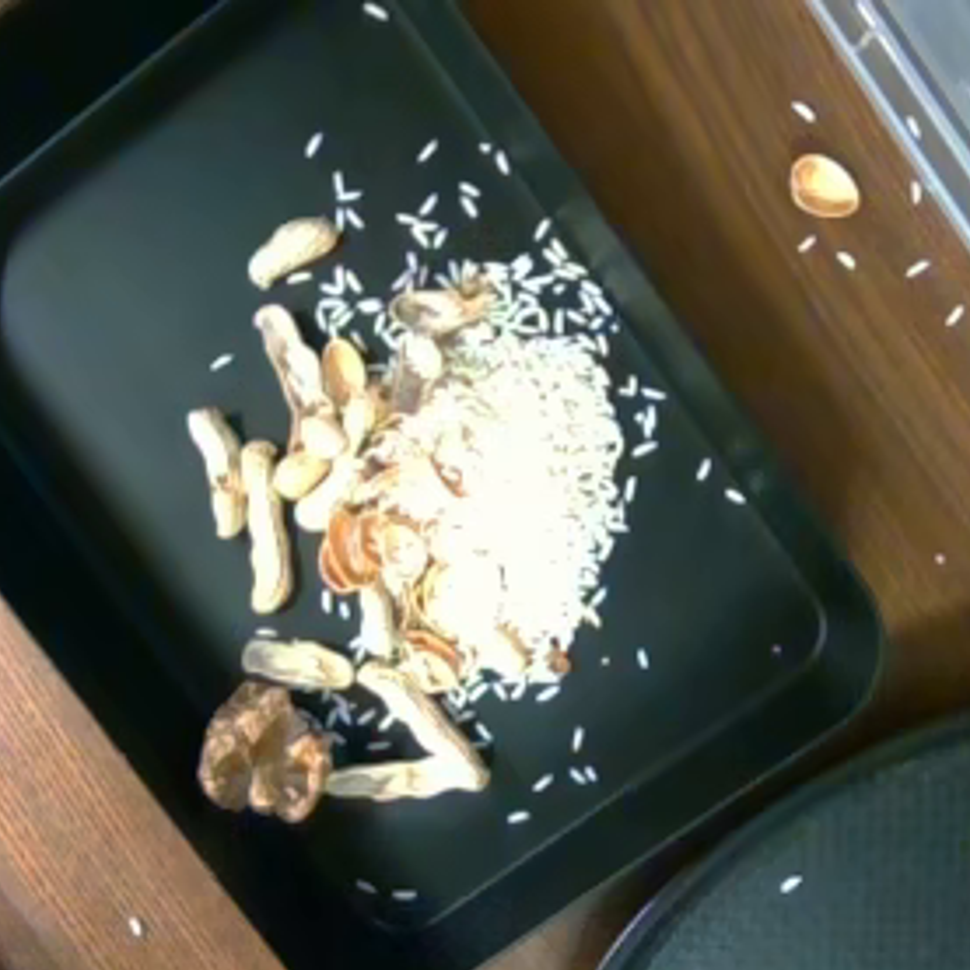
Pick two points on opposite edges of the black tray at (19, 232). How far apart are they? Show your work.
Real size ≈ 19.4 cm
Edges: (42, 642), (611, 233)
Size in the image = √((611 - 42)² + (642 - 233)²) = 701 px
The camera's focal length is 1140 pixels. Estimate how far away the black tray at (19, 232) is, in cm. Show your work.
Distance = focal length · real size / size in the image = 1140 · 19.4 / 701 = 31.5 cm
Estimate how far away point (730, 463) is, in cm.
32.6
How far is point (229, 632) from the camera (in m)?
0.338
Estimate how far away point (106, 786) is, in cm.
34.6
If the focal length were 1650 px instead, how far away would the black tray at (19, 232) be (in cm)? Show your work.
Distance = focal length · real size / size in the image = 1650 · 19.4 / 701 = 45.7 cm
